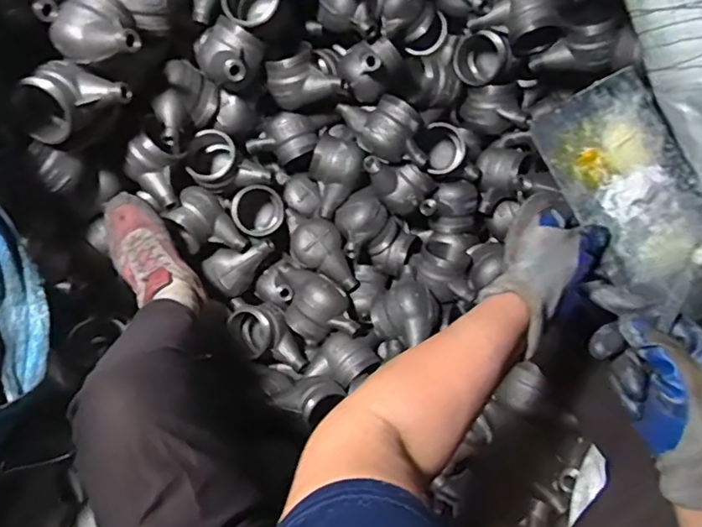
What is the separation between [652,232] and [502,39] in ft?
1.41

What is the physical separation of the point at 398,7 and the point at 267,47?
8.25 inches

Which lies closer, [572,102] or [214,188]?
[572,102]

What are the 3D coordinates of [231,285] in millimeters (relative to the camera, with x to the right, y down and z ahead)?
(-189, 35, 879)

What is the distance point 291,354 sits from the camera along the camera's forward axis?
84.9 centimetres

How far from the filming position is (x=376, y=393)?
380mm

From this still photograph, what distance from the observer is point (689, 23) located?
22.82 inches

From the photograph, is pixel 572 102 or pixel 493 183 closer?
pixel 572 102

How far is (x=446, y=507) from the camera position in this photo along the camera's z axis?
2.183ft

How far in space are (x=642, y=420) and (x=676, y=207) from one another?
0.682 ft

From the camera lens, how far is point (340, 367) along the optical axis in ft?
2.71

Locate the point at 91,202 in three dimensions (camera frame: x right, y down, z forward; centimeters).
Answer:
(-37.6, -8.8, 79.8)

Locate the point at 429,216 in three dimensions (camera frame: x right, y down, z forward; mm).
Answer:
(126, -77, 912)

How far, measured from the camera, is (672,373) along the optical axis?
410 millimetres

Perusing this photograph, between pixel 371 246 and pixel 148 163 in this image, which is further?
pixel 371 246

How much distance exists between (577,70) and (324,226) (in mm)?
451

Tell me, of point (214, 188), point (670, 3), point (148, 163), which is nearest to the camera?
point (670, 3)

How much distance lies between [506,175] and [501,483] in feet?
1.54

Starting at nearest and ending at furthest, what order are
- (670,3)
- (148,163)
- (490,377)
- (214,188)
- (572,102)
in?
(490,377) → (572,102) → (670,3) → (148,163) → (214,188)

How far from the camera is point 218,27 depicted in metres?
0.77

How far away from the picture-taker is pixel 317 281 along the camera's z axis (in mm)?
851

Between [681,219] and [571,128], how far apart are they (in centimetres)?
13.2

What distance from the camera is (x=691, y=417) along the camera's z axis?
0.40 m
